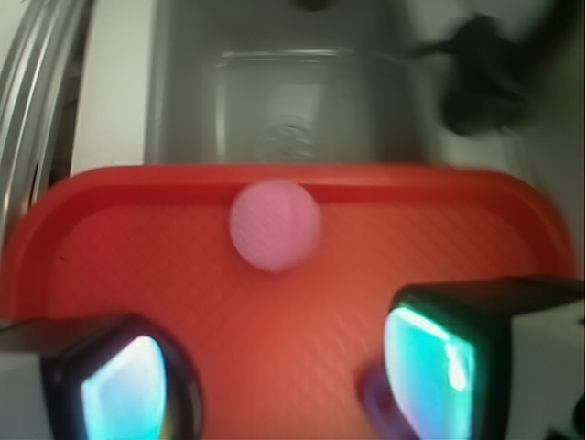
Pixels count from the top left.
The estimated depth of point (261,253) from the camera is 125mm.
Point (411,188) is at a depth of 147mm.
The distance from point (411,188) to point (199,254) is 109mm.
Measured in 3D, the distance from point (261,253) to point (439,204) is 98mm.
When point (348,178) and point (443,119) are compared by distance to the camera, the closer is point (348,178).
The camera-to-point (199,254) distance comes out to 149mm.
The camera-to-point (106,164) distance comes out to 162mm.
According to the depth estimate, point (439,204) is 155mm from the camera.
